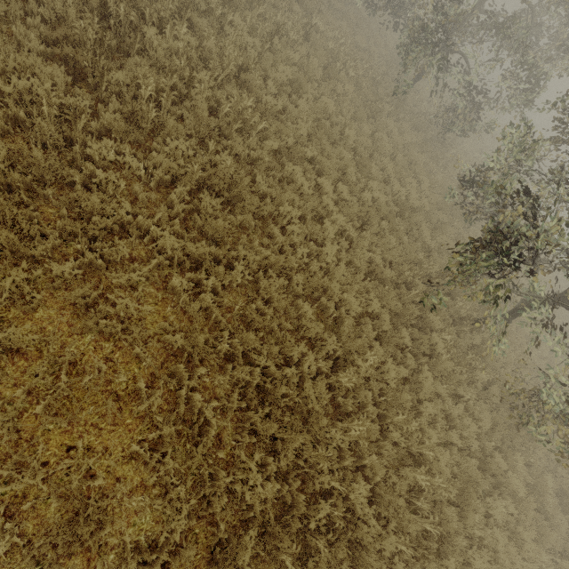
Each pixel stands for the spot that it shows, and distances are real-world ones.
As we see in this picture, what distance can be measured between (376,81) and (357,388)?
49.9 feet

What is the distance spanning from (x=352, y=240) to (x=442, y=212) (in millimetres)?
7266

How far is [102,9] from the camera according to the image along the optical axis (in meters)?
6.26

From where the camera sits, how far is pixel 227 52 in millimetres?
8141

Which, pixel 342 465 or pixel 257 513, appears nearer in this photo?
pixel 257 513

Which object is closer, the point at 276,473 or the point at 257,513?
the point at 257,513

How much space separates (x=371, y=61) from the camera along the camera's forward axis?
14.6 m

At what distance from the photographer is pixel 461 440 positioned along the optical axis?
26.1 feet

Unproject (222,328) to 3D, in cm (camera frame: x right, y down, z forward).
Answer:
(-112, 80, 516)

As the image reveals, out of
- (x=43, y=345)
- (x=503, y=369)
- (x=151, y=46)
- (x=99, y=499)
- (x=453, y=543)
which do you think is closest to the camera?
(x=99, y=499)

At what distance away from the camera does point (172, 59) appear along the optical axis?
707 centimetres

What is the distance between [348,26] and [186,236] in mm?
16584

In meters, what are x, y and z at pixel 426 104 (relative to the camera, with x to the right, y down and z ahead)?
(8.91, -11.31, 17.88)

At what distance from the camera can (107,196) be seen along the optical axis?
184 inches

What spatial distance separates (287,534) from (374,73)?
18026mm

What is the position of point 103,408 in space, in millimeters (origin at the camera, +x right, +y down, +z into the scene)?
(-2581, 1769, 4059)

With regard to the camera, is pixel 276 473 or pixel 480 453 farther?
pixel 480 453

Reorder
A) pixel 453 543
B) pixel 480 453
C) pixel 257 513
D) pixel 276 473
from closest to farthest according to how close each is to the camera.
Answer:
pixel 257 513 < pixel 276 473 < pixel 453 543 < pixel 480 453

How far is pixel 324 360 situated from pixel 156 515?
13.0 feet

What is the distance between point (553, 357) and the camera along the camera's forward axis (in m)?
13.5

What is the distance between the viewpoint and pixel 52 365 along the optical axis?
12.9 feet

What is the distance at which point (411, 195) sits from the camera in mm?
11445

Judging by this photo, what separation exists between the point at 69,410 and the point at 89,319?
1.24 meters
